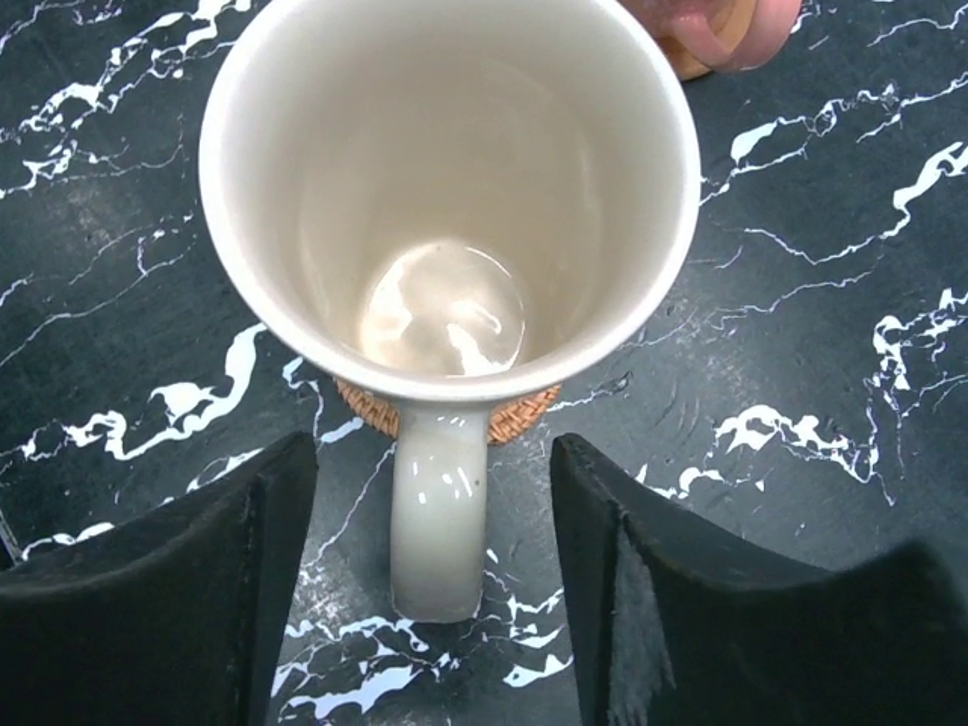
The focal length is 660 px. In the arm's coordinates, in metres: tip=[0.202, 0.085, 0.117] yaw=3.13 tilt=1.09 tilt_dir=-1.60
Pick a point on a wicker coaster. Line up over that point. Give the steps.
Wicker coaster: at (375, 416)
Going straight down, the gripper lands at: (429, 447)
Offset right in the image ~ -0.022 m
Offset up in the image ~ 0.022 m
Image right, in the arm's axes = (cos(yaw), sin(yaw)) = (cos(3.13), sin(3.13)) = (-1.000, 0.012)
Image up, in the arm's axes = (-sin(yaw), cos(yaw)) = (-0.012, -1.000)
Move = offset right * image right + offset up * image up = -0.022 * (-1.000, 0.012) + 0.022 * (-0.012, -1.000) = (0.022, -0.022) m
Target = tip + move = (0.202, 0.085) + (0.022, -0.022) = (0.224, 0.063) m
Length of the move = sqrt(0.022**2 + (-0.022)**2) = 0.031 m
Lined up already (within 0.02 m)? 0.031 >= 0.02, so no
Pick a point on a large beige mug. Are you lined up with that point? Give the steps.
Large beige mug: at (451, 150)
Going straight down, the gripper lands at: (429, 447)
Offset right in the image ~ 0.005 m
Offset up in the image ~ 0.077 m
Image right, in the arm's axes = (cos(yaw), sin(yaw)) = (cos(3.13), sin(3.13)) = (-1.000, 0.012)
Image up, in the arm's axes = (-sin(yaw), cos(yaw)) = (-0.012, -1.000)
Move = offset right * image right + offset up * image up = 0.005 * (-1.000, 0.012) + 0.077 * (-0.012, -1.000) = (-0.006, -0.077) m
Target = tip + move = (0.202, 0.085) + (-0.006, -0.077) = (0.196, 0.008) m
Length of the move = sqrt((-0.006)**2 + (-0.077)**2) = 0.077 m
Lined up (within 0.02 m)? 0.077 >= 0.02, so no
